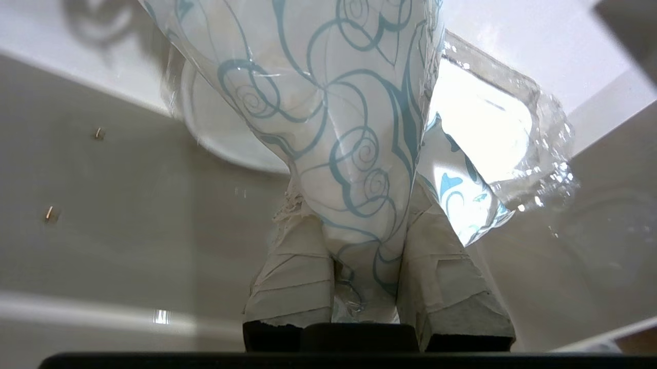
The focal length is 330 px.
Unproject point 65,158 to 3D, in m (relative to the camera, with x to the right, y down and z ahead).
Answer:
(-0.161, -0.017, 0.195)

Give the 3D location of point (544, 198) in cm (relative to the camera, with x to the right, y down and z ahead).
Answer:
(22.3, 1.3, 34.5)

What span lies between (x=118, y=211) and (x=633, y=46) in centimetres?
36.4

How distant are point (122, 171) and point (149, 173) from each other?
1.6 cm

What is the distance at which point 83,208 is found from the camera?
190 mm

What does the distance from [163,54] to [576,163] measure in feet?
1.198

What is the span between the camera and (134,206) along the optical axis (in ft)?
0.673

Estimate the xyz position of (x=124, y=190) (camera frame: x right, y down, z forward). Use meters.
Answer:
(-0.131, 0.002, 0.205)

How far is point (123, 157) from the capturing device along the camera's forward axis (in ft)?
0.700

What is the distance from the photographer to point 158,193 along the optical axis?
216 mm

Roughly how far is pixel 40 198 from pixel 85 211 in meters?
0.022

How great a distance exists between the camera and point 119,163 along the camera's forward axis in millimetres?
210

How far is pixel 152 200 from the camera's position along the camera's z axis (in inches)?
8.38

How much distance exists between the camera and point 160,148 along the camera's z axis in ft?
0.750

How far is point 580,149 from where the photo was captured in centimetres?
30.7

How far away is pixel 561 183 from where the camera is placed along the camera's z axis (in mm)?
327
